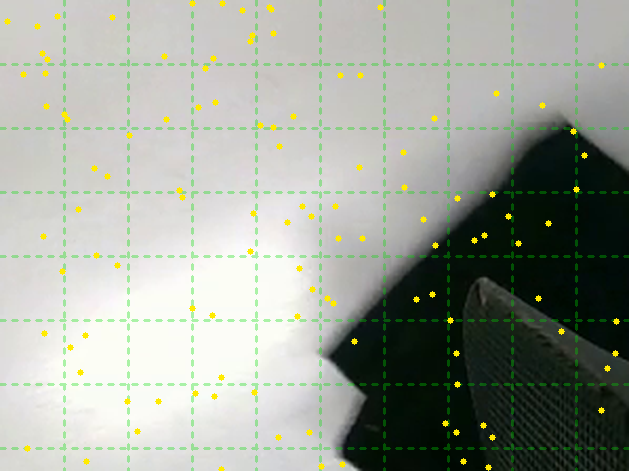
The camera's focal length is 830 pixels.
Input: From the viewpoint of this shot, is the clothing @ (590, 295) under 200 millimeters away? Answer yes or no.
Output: no
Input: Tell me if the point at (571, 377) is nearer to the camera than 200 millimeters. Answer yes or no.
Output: yes
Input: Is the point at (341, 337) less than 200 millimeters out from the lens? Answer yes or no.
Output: no
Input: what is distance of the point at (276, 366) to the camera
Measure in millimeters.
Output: 413 millimeters
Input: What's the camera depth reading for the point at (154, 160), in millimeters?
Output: 422 millimeters
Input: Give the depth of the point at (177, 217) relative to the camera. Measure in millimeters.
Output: 420 millimeters
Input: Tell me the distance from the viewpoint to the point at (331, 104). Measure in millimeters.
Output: 411 millimeters
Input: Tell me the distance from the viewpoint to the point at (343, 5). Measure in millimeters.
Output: 411 millimeters
